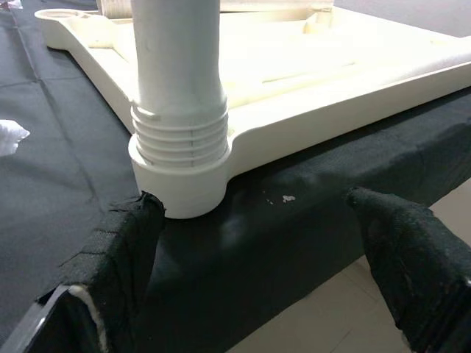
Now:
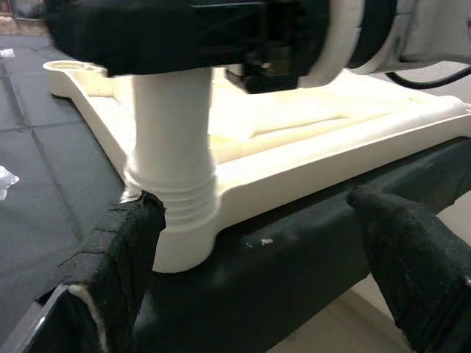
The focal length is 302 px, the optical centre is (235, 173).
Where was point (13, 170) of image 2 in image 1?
[24, 125]
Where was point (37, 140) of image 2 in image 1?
[46, 93]
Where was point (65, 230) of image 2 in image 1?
[76, 184]
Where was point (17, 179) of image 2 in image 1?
[27, 133]
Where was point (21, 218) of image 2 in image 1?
[33, 172]
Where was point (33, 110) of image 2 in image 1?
[41, 63]
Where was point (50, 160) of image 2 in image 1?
[60, 114]
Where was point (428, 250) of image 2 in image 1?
on the gripper
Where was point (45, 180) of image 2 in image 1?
[55, 134]
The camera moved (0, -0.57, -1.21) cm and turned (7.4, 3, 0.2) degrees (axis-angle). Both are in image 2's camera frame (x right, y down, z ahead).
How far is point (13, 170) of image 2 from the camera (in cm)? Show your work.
Match in image 1: (24, 125)
Lens distortion: small
With the camera's turn undone = (24, 125) rotated by (-7.4, -3, -0.2) degrees = (2, 164)
Disparity in x = 2 - 13 = -11 px
Pixels from centre = 2 - 235 = -233 px
Depth = (focal length × move right - pixels from centre × move ahead) / disparity = (302 × 0 - (-233) × (-1.21)) / (-11) = (0 - 281.93) / (-11) = -281.93 / (-11) = 25.6 cm
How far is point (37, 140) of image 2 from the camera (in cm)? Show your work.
Match in image 1: (46, 93)
Lens distortion: small
With the camera's turn undone = (46, 93) rotated by (-7.4, -3, -0.2) degrees = (28, 132)
Disparity in x = 28 - 37 = -9 px, too small to triangulate
Depth ≈ 30.1 cm
